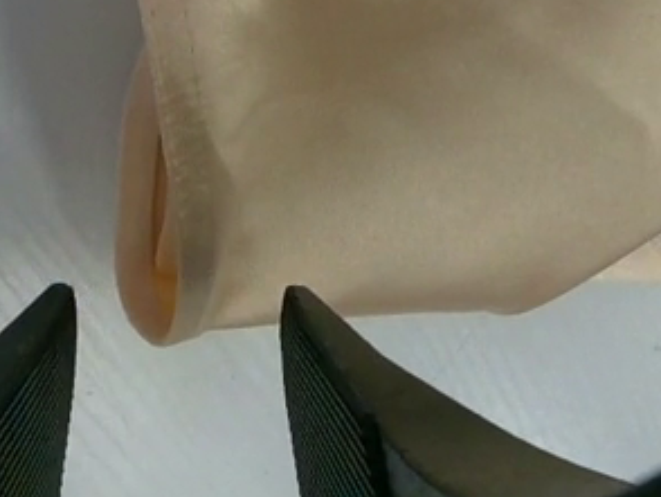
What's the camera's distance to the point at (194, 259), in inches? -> About 6.5 inches.
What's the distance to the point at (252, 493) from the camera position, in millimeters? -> Maybe 210 millimeters.
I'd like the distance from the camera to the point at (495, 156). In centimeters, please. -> Its depth is about 16.8 centimeters.
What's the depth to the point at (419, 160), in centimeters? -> I'd estimate 16.6 centimeters.
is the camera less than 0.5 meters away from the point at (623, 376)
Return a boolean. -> true
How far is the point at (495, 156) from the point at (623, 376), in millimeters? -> Close to 86 millimeters.
